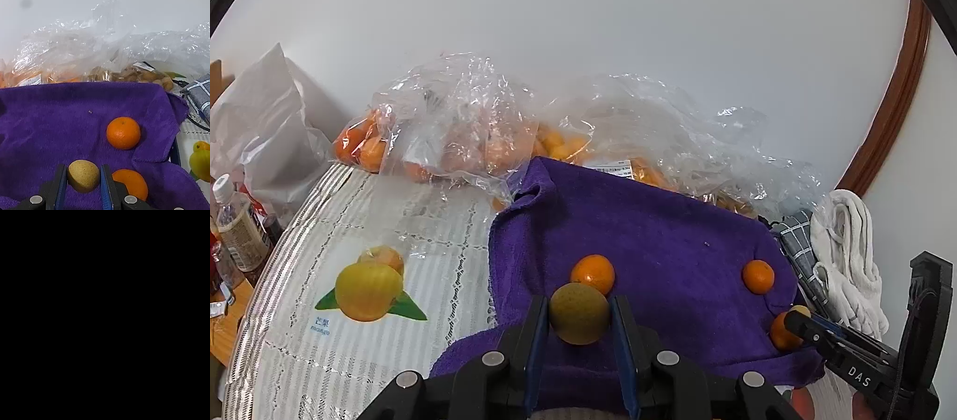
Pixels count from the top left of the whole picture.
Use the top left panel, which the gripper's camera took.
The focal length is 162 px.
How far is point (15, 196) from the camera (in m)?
0.166
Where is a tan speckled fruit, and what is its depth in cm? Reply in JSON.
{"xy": [83, 176], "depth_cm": 10.7}
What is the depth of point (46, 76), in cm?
28.8
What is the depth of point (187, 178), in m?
0.116
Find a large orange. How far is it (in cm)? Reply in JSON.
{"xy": [130, 183], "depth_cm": 12.5}
